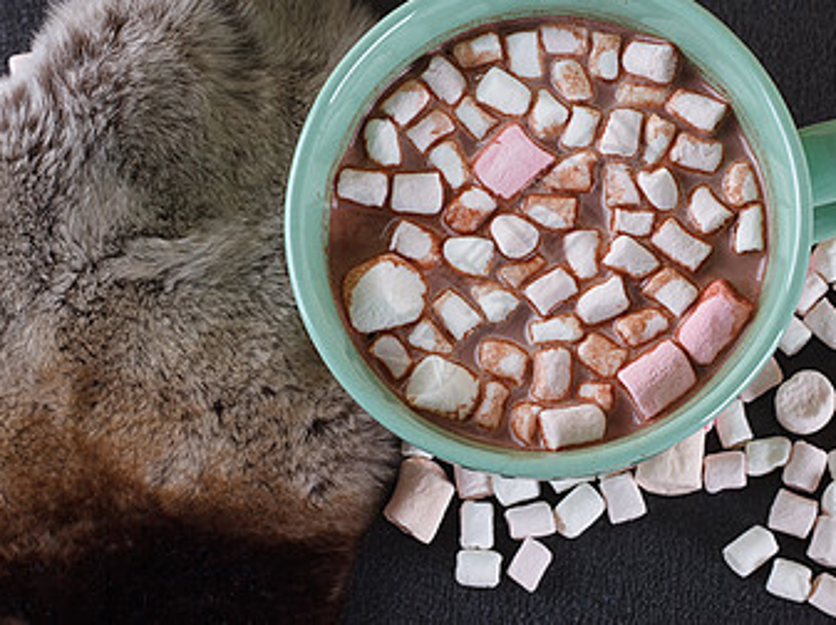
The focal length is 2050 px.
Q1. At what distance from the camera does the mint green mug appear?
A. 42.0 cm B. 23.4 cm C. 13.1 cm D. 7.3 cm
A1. A.

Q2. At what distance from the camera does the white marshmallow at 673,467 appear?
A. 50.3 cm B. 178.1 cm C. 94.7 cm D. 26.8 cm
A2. A.

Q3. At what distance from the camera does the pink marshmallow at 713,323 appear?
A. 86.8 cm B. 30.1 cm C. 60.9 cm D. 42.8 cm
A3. D.

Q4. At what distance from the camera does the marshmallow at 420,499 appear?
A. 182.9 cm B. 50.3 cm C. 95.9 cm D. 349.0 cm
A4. B.

